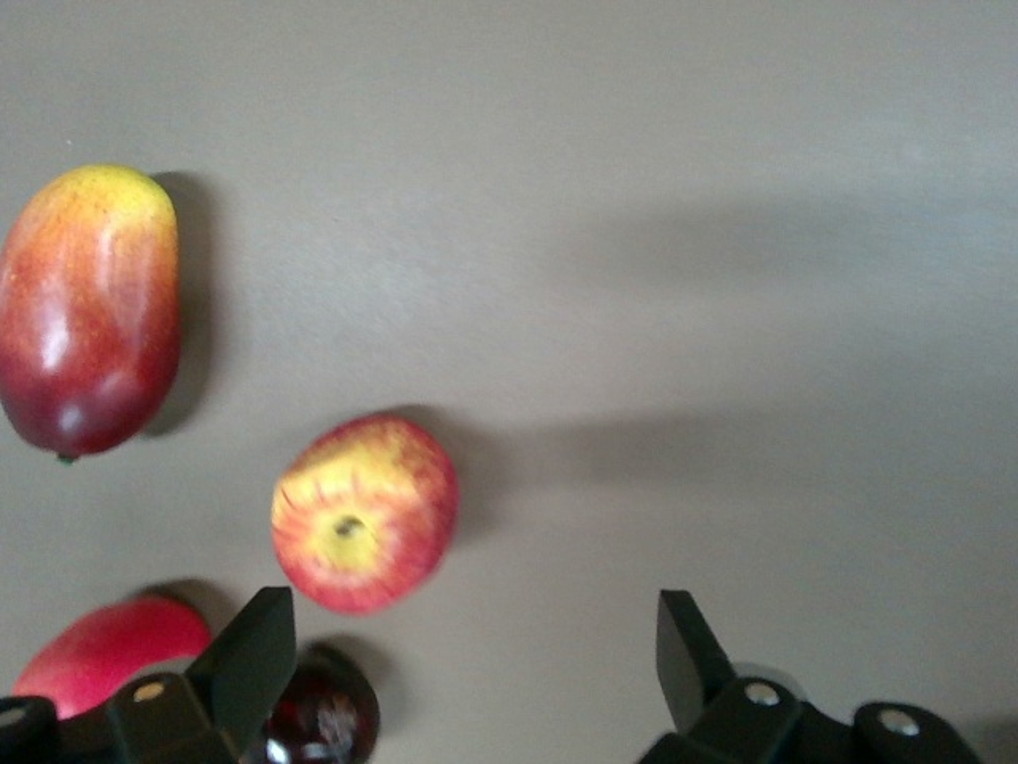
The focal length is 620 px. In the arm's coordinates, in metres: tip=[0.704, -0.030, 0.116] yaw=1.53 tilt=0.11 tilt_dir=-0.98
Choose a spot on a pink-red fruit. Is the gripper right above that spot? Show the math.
Pink-red fruit: pixel (107, 653)
Spot straight below the gripper: (515, 486)
Error right in the picture: about -0.167 m
Error up in the picture: about -0.058 m
Picture right, in the arm's axes = (cos(yaw), sin(yaw)) = (cos(1.53), sin(1.53)) = (0.041, 0.999)
Picture up, in the arm's axes = (-sin(yaw), cos(yaw)) = (-0.999, 0.041)
Move = error right * picture right + error up * picture up = -0.167 * (0.041, 0.999) + (-0.058) * (-0.999, 0.041) = (0.051, -0.169) m
Target = tip + move = (0.704, -0.030) + (0.051, -0.169) = (0.755, -0.199) m
Distance to move = sqrt(0.051^2 + (-0.169)^2) = 0.177 m
Lined up (within 0.02 m)? 0.177 >= 0.02, so no
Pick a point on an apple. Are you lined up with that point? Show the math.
Apple: pixel (365, 514)
Spot straight below the gripper: (515, 486)
Error right in the picture: about -0.049 m
Error up in the picture: about 0.007 m (as if seen from straight overhead; perspective puts the point's pixel below the landing spot)
Picture right, in the arm's axes = (cos(yaw), sin(yaw)) = (cos(1.53), sin(1.53)) = (0.041, 0.999)
Picture up, in the arm's axes = (-sin(yaw), cos(yaw)) = (-0.999, 0.041)
Move = error right * picture right + error up * picture up = -0.049 * (0.041, 0.999) + 0.007 * (-0.999, 0.041) = (-0.009, -0.049) m
Target = tip + move = (0.704, -0.030) + (-0.009, -0.049) = (0.695, -0.079) m
Distance to move = sqrt((-0.009)^2 + (-0.049)^2) = 0.050 m
Lined up (within 0.02 m)? 0.050 >= 0.02, so no
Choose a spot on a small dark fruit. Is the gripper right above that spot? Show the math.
Small dark fruit: pixel (322, 709)
Spot straight below the gripper: (515, 486)
Error right in the picture: about -0.081 m
Error up in the picture: about -0.086 m
Picture right, in the arm's axes = (cos(yaw), sin(yaw)) = (cos(1.53), sin(1.53)) = (0.041, 0.999)
Picture up, in the arm's axes = (-sin(yaw), cos(yaw)) = (-0.999, 0.041)
Move = error right * picture right + error up * picture up = -0.081 * (0.041, 0.999) + (-0.086) * (-0.999, 0.041) = (0.083, -0.084) m
Target = tip + move = (0.704, -0.030) + (0.083, -0.084) = (0.787, -0.114) m
Distance to move = sqrt(0.083^2 + (-0.084)^2) = 0.118 m
Lined up (within 0.02 m)? 0.118 >= 0.02, so no
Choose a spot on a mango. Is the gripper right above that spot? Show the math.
Mango: pixel (88, 306)
Spot straight below the gripper: (515, 486)
Error right in the picture: about -0.154 m
Error up in the picture: about 0.085 m
Picture right, in the arm's axes = (cos(yaw), sin(yaw)) = (cos(1.53), sin(1.53)) = (0.041, 0.999)
Picture up, in the arm's axes = (-sin(yaw), cos(yaw)) = (-0.999, 0.041)
Move = error right * picture right + error up * picture up = -0.154 * (0.041, 0.999) + 0.085 * (-0.999, 0.041) = (-0.091, -0.150) m
Target = tip + move = (0.704, -0.030) + (-0.091, -0.150) = (0.613, -0.180) m
Distance to move = sqrt((-0.091)^2 + (-0.150)^2) = 0.175 m
Lined up (within 0.02 m)? 0.175 >= 0.02, so no
